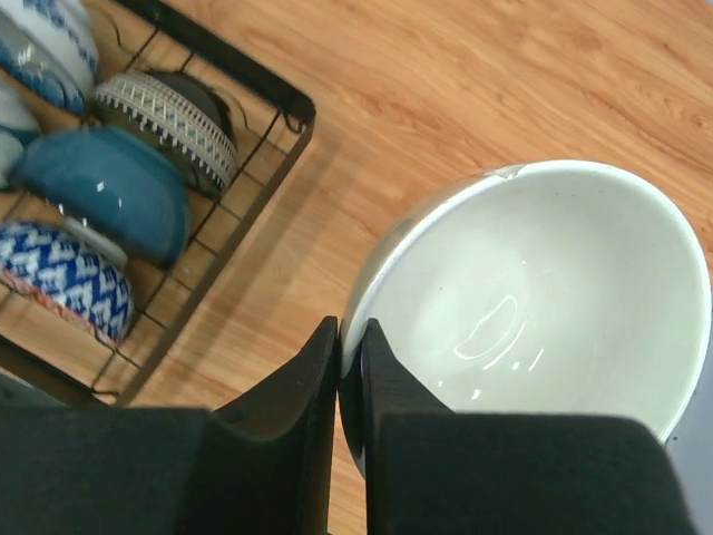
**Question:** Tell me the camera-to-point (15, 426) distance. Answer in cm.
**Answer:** 3.4 centimetres.

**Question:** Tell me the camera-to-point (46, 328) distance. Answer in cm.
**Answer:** 39.3 centimetres.

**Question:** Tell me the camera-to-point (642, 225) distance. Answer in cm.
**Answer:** 14.3 centimetres.

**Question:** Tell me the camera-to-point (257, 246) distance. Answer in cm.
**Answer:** 43.0 centimetres.

